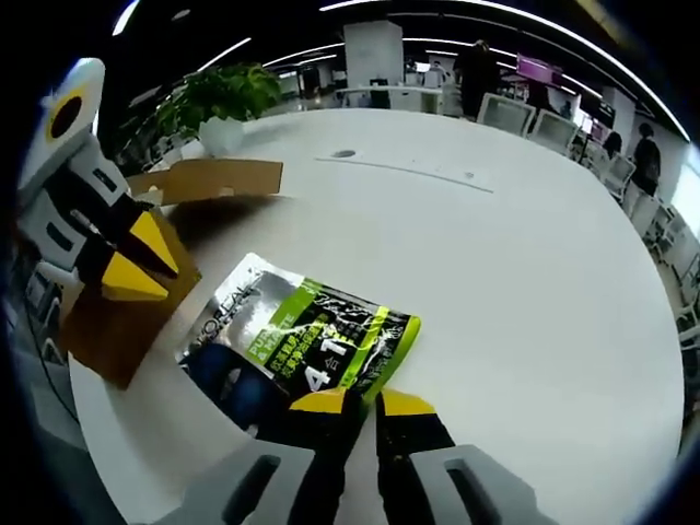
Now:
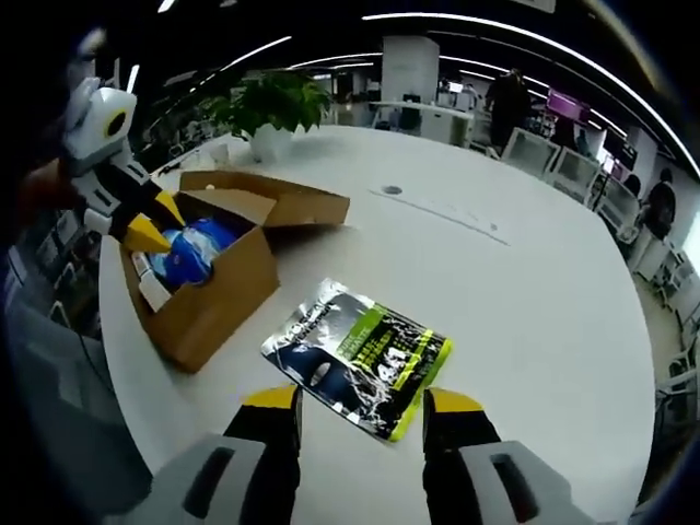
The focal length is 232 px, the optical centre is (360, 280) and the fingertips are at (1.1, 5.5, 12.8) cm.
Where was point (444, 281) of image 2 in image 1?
[406, 239]
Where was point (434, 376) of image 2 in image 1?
[395, 370]
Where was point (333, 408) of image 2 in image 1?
[246, 430]
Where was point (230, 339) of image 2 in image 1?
[152, 347]
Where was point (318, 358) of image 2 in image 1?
[229, 362]
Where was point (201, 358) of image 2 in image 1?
[126, 373]
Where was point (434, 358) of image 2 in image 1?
[393, 349]
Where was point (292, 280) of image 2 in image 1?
[215, 268]
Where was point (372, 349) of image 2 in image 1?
[296, 345]
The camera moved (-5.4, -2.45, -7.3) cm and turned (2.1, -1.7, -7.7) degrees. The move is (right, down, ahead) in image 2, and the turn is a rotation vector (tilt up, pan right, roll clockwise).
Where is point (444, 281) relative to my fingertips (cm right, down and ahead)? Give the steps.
Same point in image 1: (406, 239)
Lens distortion: too large to triangulate
Depth ~ 27.9 cm
Right of the camera ~ 10.6 cm
Down from the camera ~ 0.2 cm
Offset = (right, down, depth) - fingertips = (10.6, 0.2, 27.9) - (1.1, 5.5, 12.8) = (9.5, -5.3, 15.1) cm
Would the fingertips close on that exact spot? no
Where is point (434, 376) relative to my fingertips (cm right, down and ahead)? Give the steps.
Same point in image 1: (395, 370)
Lens distortion: too large to triangulate
Depth ~ 19.3 cm
Right of the camera ~ 6.8 cm
Down from the camera ~ 8.9 cm
Offset = (right, down, depth) - fingertips = (6.8, 8.9, 19.3) - (1.1, 5.5, 12.8) = (5.7, 3.4, 6.5) cm
Would the fingertips close on that exact spot? no
